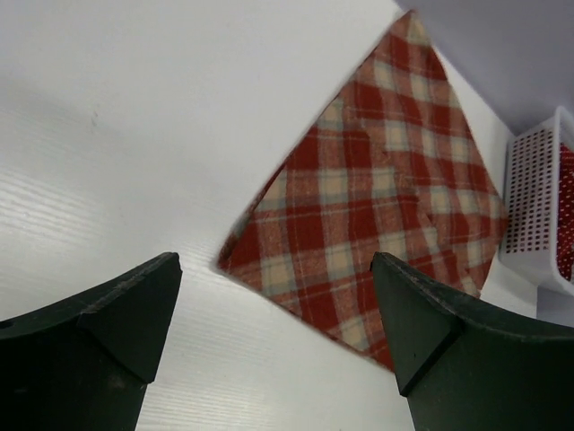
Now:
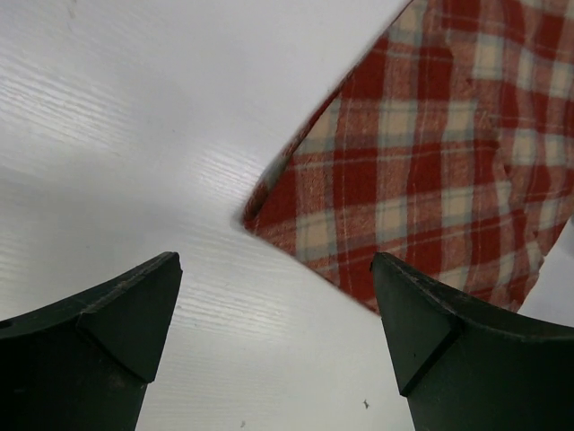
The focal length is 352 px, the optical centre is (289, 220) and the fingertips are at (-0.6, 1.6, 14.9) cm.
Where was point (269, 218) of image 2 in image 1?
[239, 260]
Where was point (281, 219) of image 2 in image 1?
[248, 261]
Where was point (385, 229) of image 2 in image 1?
[335, 269]
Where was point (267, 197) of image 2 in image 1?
[236, 244]
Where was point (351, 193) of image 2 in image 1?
[303, 240]
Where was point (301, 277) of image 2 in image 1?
[269, 309]
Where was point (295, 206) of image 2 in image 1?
[259, 251]
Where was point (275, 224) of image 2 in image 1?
[244, 265]
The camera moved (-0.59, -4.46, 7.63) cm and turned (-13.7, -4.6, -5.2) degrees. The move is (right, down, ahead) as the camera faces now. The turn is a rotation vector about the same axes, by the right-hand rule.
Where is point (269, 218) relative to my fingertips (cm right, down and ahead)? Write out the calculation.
Same point in image 1: (239, 260)
Lens distortion: small
With the camera's turn undone = (239, 260) rotated by (13.7, 4.6, 5.2) degrees = (268, 172)
Parallax in y = 172 - 218 = -46 px
Pixels from centre = 172 - 220 = -48 px
Depth = (focal length * move down - pixels from centre * move ahead) / parallax = (352 * (-4.46) - (-48) * 7.63) / (-46) = (-1569.92 - (-366.24)) / (-46) = -1203.68 / (-46) = 26.2 cm
Right of the camera = (x - centre x) * depth / focal length = (269 - 289) * 26.2 / 352 = -1.5 cm
Down from the camera = (y - centre y) * depth / focal length = (218 - 220) * 26.2 / 352 = -0.1 cm
From the fingertips = (right, down, depth) - fingertips = (-1.5, -0.1, 26.2) - (-0.6, 1.6, 14.9) = (-0.9, -1.7, 11.3) cm
Would the fingertips close on that exact spot? no
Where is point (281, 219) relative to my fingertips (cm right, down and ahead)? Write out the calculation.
Same point in image 1: (248, 261)
Lens distortion: small
With the camera's turn undone = (248, 261) rotated by (13.7, 4.6, 5.2) degrees = (277, 174)
Parallax in y = 174 - 219 = -45 px
Pixels from centre = 174 - 220 = -46 px
Depth = (focal length * move down - pixels from centre * move ahead) / parallax = (352 * (-4.46) - (-46) * 7.63) / (-45) = (-1569.92 - (-350.98)) / (-45) = -1218.94 / (-45) = 27.1 cm
Right of the camera = (x - centre x) * depth / focal length = (281 - 289) * 27.1 / 352 = -0.6 cm
Down from the camera = (y - centre y) * depth / focal length = (219 - 220) * 27.1 / 352 = -0.1 cm
From the fingertips = (right, down, depth) - fingertips = (-0.6, -0.1, 27.1) - (-0.6, 1.6, 14.9) = (0.0, -1.7, 12.2) cm
Would the fingertips close on that exact spot? no
